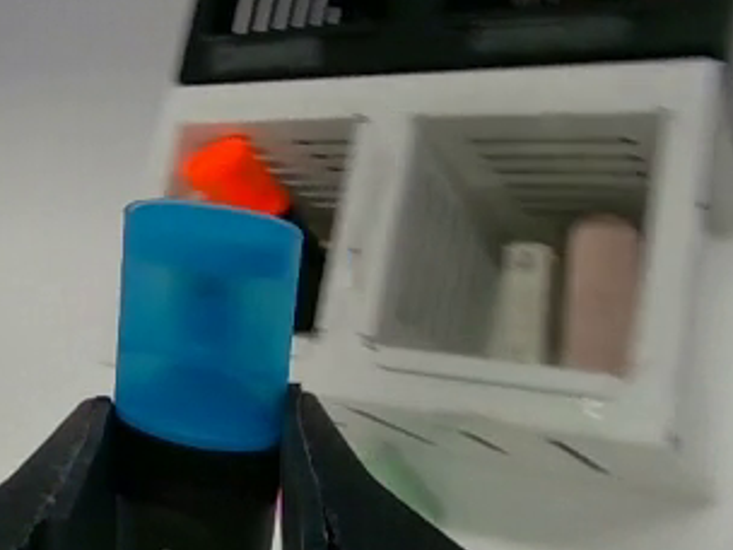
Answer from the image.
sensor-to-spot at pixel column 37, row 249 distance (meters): 0.532
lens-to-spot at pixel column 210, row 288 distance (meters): 0.125
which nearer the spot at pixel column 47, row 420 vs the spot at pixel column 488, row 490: spot at pixel column 488, row 490
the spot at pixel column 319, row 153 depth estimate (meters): 0.343
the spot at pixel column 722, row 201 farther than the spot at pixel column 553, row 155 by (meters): 0.054
